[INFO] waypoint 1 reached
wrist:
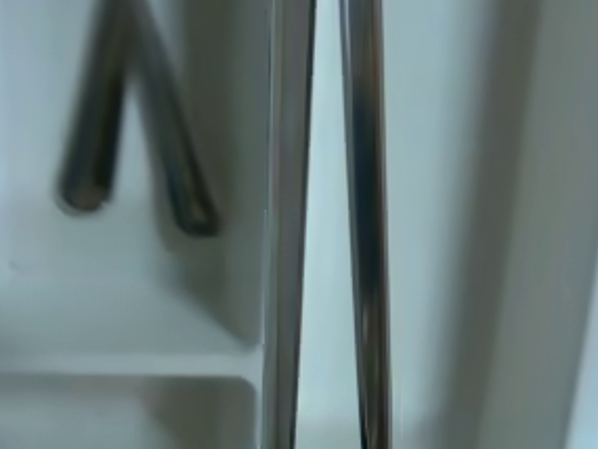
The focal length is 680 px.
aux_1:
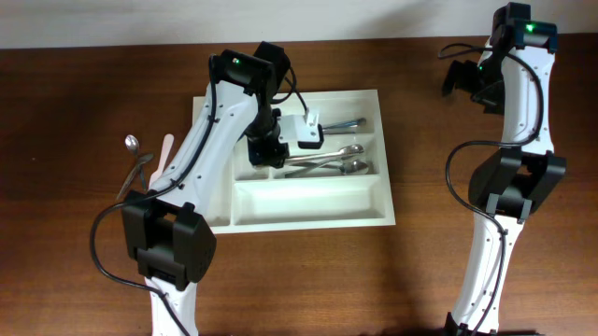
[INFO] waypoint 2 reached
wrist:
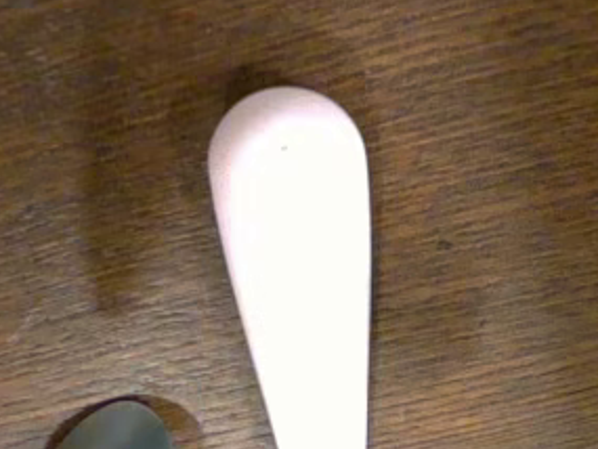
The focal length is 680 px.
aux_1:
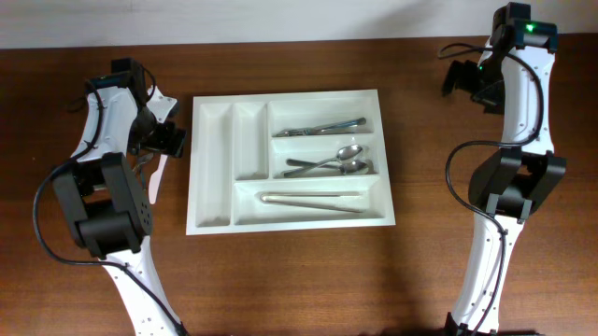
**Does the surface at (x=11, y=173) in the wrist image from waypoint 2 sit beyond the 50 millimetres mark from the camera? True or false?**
True.

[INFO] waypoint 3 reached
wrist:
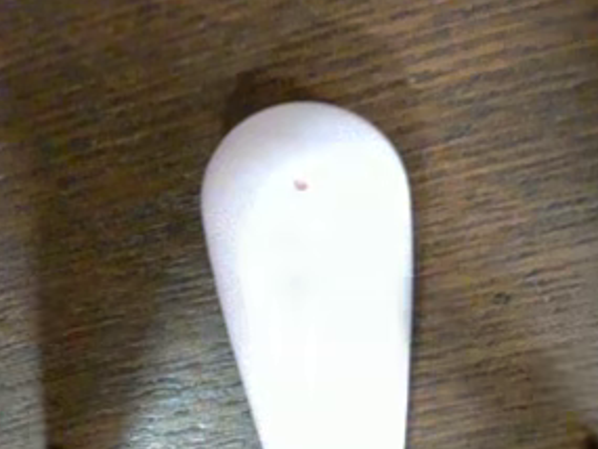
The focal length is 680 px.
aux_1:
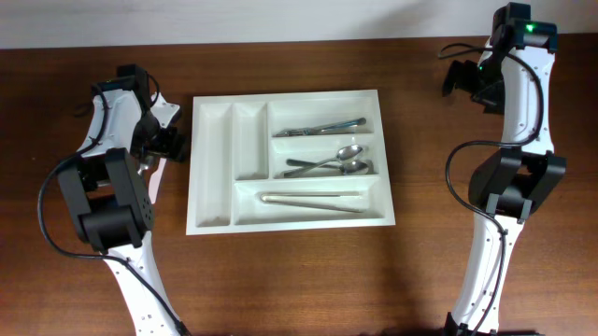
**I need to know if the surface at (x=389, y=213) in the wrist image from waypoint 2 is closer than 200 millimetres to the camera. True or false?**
True.

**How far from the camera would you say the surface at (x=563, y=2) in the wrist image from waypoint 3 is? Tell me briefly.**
Its depth is about 69 millimetres.

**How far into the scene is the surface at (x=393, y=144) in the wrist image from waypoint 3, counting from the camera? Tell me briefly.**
That's 75 millimetres.

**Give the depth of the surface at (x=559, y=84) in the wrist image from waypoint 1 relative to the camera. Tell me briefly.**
That's 219 millimetres.

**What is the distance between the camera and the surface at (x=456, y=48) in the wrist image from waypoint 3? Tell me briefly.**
Roughly 71 millimetres.

